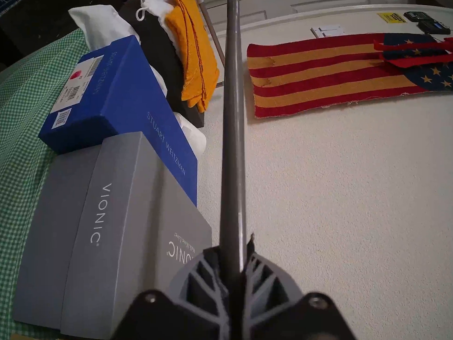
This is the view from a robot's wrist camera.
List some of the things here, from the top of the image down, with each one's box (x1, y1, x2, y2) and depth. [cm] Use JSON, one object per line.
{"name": "white cloth", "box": [68, 5, 167, 97], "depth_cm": 28.4}
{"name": "small black case", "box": [404, 11, 433, 22], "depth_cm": 73.2}
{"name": "yellow card", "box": [378, 13, 407, 23], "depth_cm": 76.4}
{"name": "blue shoe box", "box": [39, 36, 197, 205], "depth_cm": 22.0}
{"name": "white cloth", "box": [174, 112, 207, 161], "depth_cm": 53.3}
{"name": "gray shoe box", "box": [13, 132, 211, 340], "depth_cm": 17.0}

